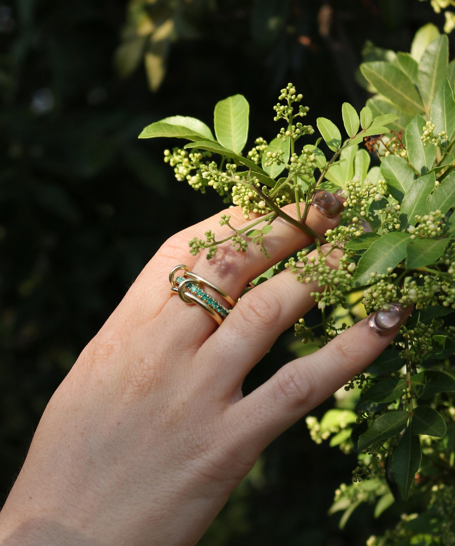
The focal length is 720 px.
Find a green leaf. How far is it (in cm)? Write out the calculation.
Position in the image: (235, 158)
Edge pixels: (190, 142), (275, 182)
Size in pixels = sqrt((275 - 190)^2 + (182 - 142)^2) = 94 px
Physical size: about 2.5 cm
Depth = focal length * physical size / size in pixels = 720 * 2.5 / 94 = 19.1 cm
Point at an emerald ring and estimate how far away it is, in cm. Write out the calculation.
Position in the image: (197, 293)
Edge pixels: (170, 271), (227, 313)
Size in pixels = sqrt((227 - 170)^2 + (313 - 271)^2) = 71 px
Physical size: about 2.1 cm
Depth = focal length * physical size / size in pixels = 720 * 2.1 / 71 = 21.3 cm
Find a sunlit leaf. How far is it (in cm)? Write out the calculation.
Position in the image: (432, 69)
Edge pixels: (426, 110), (442, 34)
Size in pixels = sqrt((442 - 426)^2 + (110 - 34)^2) = 78 px
Physical size: about 2.5 cm
Depth = focal length * physical size / size in pixels = 720 * 2.5 / 78 = 23.1 cm
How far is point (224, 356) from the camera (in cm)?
20.9
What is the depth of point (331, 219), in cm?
21.9
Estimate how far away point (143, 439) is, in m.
0.213
